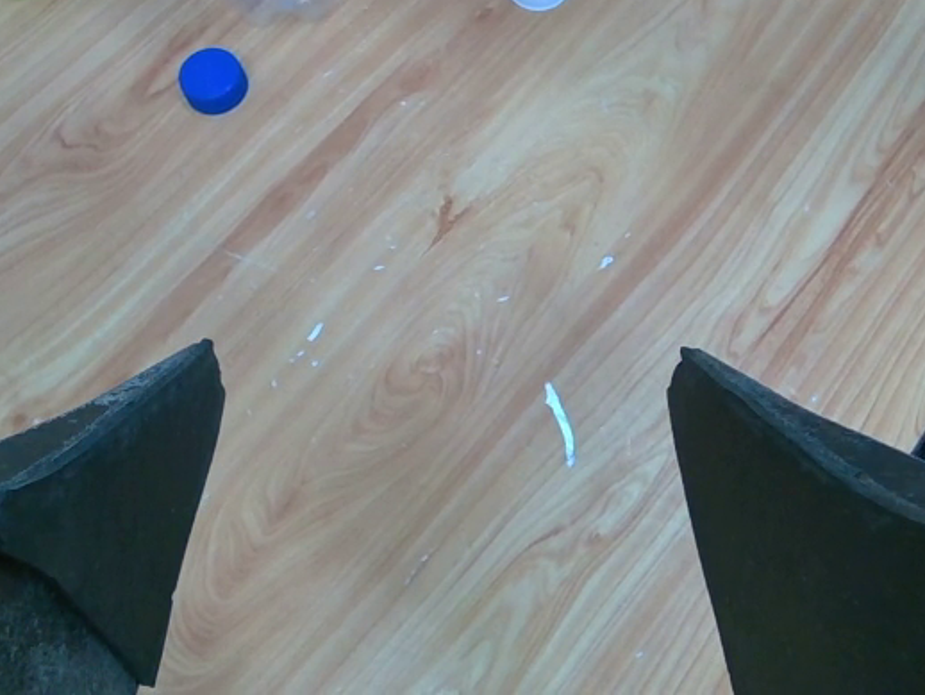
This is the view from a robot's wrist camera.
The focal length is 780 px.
Prompt: When the blue cap at (215, 83) is dragged toward the photo's centre, which side of it leads, left or right?
Response: Right

Prompt: To grab the blue cap at (215, 83), should the gripper move toward the right or left side of the image?
Response: Left

